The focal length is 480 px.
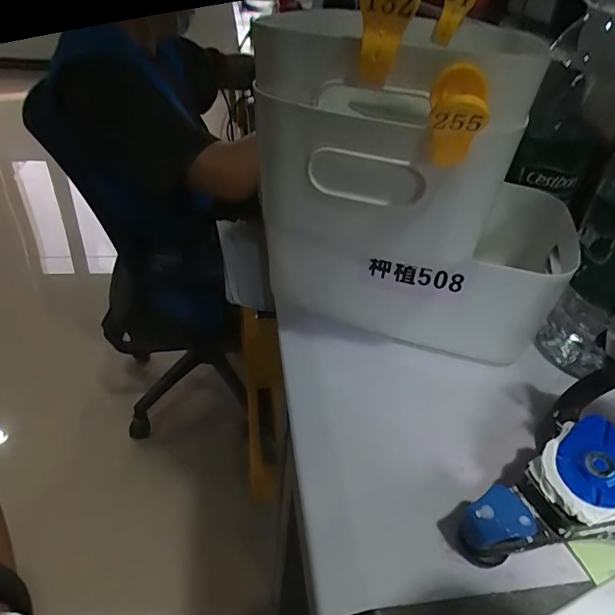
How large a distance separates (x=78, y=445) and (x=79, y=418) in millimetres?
69

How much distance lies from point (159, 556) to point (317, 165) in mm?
1274

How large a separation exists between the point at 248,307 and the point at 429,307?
0.791 feet

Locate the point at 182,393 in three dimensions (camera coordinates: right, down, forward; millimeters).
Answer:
(-362, 248, 1375)

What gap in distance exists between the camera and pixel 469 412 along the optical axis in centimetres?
42.6

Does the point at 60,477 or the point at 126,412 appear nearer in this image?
the point at 60,477

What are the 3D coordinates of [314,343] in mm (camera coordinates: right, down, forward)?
(7, 37, 492)

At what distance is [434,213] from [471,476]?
0.692 ft

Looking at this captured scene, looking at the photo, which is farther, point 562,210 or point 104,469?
point 104,469

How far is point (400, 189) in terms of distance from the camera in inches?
13.17

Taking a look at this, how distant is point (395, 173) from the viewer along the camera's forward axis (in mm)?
323

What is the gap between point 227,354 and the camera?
1.393 meters

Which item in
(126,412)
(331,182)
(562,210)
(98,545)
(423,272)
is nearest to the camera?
(331,182)

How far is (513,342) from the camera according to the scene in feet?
1.493

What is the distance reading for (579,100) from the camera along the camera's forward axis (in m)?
0.542

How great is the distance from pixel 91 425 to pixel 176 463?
10.04 inches

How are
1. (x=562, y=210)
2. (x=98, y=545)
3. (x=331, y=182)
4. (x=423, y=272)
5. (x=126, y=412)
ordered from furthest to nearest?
(x=126, y=412) > (x=98, y=545) > (x=562, y=210) > (x=423, y=272) > (x=331, y=182)

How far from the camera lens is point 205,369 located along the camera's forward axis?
54.88 inches

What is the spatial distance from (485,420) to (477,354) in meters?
0.075

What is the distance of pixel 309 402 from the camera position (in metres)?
0.465

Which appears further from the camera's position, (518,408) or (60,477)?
(60,477)

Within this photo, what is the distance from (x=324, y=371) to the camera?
47.8cm

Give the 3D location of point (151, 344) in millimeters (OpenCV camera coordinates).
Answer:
(-385, 91, 1170)
